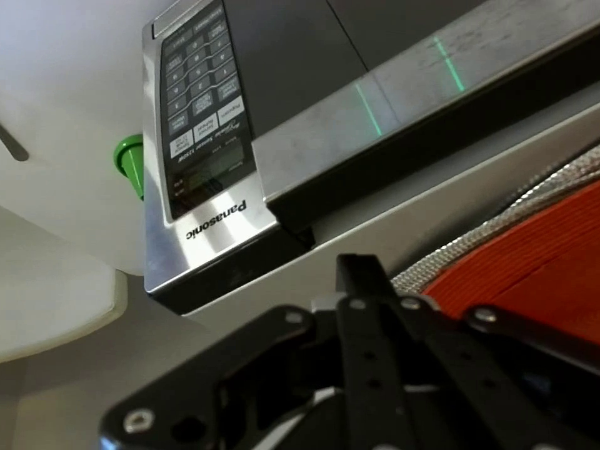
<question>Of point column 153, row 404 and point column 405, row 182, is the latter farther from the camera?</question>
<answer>yes</answer>
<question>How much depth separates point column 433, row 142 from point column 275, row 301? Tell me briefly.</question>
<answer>7.0 cm farther.</answer>
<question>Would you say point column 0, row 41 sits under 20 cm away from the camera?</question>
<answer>no</answer>
